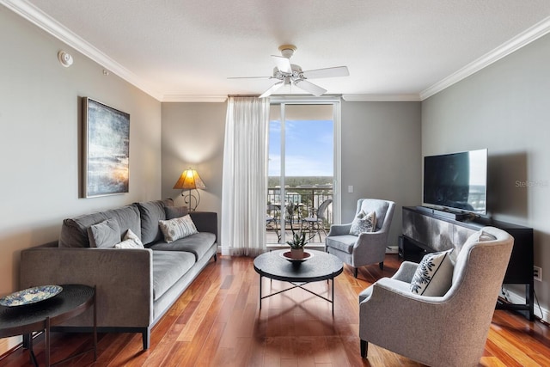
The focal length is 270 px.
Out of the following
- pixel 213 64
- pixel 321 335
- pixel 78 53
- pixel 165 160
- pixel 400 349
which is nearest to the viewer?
pixel 400 349

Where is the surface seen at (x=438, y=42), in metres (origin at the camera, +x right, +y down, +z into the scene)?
(1.64, -1.41, 2.76)

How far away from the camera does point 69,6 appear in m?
2.20

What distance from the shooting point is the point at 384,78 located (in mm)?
3797

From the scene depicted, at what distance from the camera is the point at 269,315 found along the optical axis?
2.60 m

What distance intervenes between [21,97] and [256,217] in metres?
3.16

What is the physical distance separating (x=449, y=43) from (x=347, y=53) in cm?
99

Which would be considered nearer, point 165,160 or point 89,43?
point 89,43

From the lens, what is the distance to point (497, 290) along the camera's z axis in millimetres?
1635

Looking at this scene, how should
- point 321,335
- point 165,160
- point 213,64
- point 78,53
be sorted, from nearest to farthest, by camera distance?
point 321,335
point 78,53
point 213,64
point 165,160

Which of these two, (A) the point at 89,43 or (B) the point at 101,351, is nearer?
(B) the point at 101,351

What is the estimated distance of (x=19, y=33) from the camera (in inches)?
85.0

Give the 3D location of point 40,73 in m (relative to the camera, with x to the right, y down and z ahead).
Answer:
(-2.00, -0.94, 2.34)

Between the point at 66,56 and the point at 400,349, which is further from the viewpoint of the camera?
the point at 66,56

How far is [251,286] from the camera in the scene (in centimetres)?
329

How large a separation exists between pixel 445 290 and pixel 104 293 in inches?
95.4

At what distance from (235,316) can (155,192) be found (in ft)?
8.84

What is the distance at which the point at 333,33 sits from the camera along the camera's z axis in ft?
8.46

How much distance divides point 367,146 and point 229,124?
7.76 ft

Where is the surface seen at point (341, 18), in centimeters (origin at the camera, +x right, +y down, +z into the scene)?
(57, -141, 234)

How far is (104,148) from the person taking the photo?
311cm

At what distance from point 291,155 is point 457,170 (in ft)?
8.12

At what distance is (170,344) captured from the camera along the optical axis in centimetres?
216
